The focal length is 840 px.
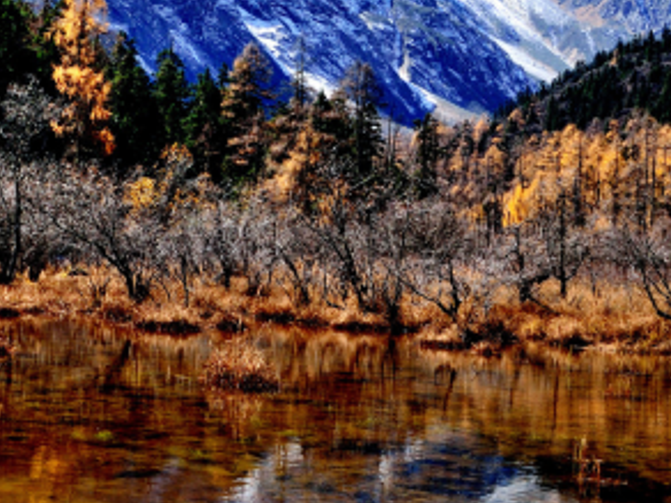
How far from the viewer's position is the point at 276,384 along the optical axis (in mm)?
20435

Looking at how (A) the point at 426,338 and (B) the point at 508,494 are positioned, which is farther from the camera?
(A) the point at 426,338

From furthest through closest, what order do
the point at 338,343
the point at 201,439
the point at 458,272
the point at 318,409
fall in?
the point at 458,272 → the point at 338,343 → the point at 318,409 → the point at 201,439

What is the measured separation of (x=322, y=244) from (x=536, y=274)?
9752mm

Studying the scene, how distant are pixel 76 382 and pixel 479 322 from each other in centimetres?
1709

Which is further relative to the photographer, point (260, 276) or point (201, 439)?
point (260, 276)

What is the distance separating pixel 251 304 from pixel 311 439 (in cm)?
2139

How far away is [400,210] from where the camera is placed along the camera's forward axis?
34499 mm

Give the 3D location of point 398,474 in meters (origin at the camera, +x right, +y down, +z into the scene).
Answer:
(1.01, 3.51, 13.12)

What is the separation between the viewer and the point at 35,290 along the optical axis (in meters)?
35.1

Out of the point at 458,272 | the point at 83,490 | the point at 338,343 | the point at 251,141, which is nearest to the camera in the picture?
the point at 83,490

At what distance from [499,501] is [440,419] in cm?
610

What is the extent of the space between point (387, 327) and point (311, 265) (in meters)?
8.55

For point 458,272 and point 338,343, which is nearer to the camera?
point 338,343

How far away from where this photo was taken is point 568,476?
13252mm

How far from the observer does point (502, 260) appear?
113ft

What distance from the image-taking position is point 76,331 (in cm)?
2908

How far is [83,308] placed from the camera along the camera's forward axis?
33.7 metres

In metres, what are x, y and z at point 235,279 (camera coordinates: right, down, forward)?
(-5.27, 1.47, 45.02)

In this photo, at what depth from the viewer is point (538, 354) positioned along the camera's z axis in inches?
1162

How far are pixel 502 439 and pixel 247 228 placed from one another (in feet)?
86.4

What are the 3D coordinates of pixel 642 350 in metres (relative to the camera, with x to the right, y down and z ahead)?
(11.35, 3.65, 30.30)

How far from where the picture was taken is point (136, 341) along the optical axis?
1106 inches
